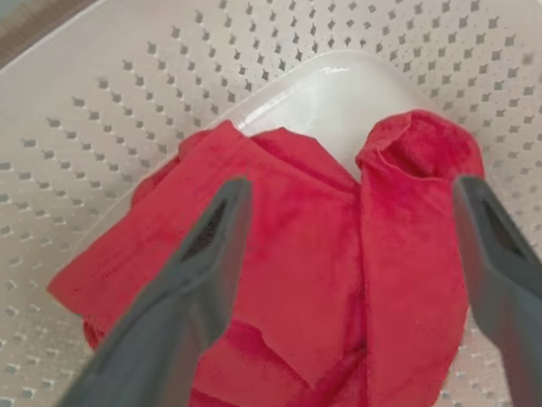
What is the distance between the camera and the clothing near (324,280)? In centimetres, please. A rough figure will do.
About 22cm.
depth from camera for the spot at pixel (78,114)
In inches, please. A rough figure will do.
8in or so.
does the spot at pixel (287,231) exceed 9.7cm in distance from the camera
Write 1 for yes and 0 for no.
1
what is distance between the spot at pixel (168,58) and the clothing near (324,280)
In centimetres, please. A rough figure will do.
12cm
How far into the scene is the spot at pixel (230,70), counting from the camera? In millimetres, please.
The spot at pixel (230,70) sits about 267mm away.
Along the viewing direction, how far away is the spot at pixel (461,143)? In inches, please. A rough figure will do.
Around 9in.
